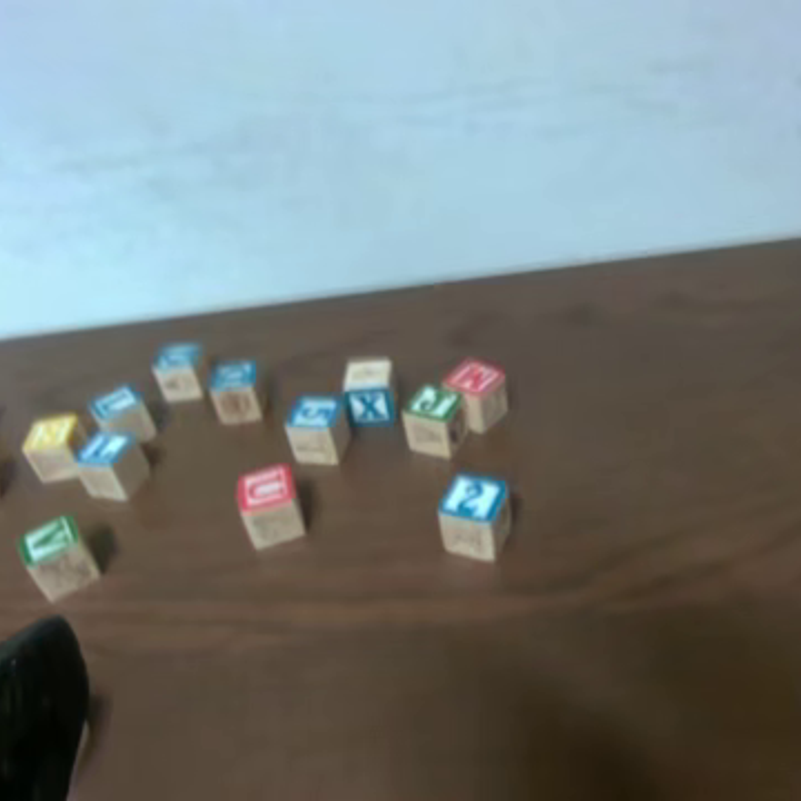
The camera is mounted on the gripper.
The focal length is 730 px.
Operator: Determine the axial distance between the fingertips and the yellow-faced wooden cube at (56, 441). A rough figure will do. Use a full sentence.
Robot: The yellow-faced wooden cube at (56, 441) lies ahead of the gripper tips, along the gripper axis, by 34 cm.
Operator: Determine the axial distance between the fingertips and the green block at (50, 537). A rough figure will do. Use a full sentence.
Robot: The green block at (50, 537) lies ahead of the gripper tips, along the gripper axis, by 26 cm.
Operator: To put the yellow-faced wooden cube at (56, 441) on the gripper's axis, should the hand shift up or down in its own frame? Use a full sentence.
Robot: To aim directly at the yellow-faced wooden cube at (56, 441), the end effector must shift, in its own frame, down.
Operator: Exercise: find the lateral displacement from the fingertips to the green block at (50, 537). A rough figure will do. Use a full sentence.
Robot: The side-to-side move that centers the gripper on the green block at (50, 537) is 21 cm to the left.
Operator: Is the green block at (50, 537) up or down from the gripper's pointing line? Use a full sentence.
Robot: To aim directly at the green block at (50, 537), the end effector must shift, in its own frame, down.
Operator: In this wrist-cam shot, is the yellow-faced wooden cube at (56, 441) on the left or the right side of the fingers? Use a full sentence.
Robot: From the hand's current position, the yellow-faced wooden cube at (56, 441) is to the left.
